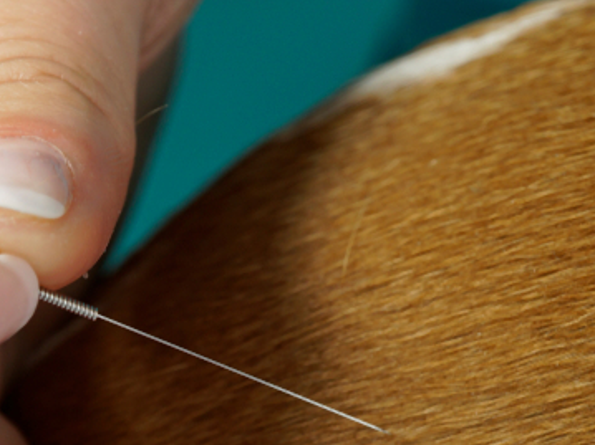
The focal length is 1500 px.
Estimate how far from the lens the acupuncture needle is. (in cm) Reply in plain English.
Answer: Maybe 12.2 centimeters.
